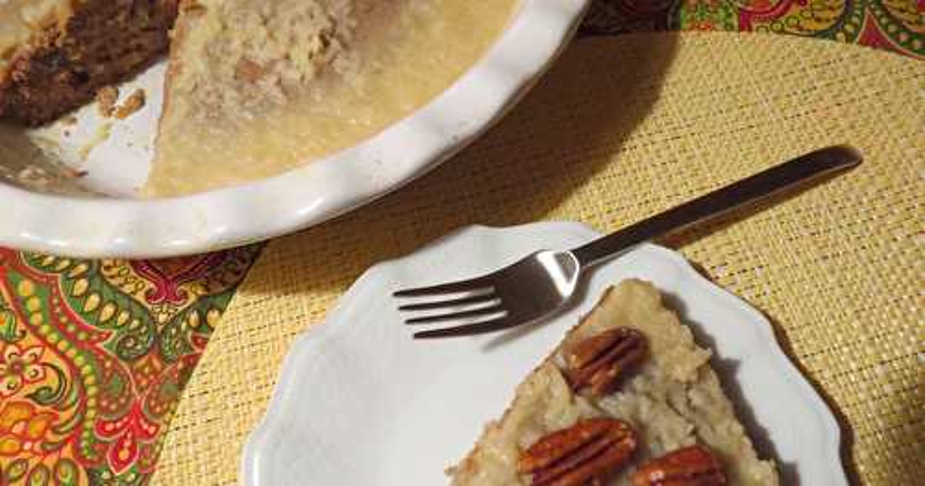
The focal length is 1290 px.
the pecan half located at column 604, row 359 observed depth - 16.5 inches.
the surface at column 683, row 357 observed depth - 16.9 inches.
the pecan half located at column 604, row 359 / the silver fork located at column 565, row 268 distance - 2.0 inches.
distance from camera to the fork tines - 17.9 inches.
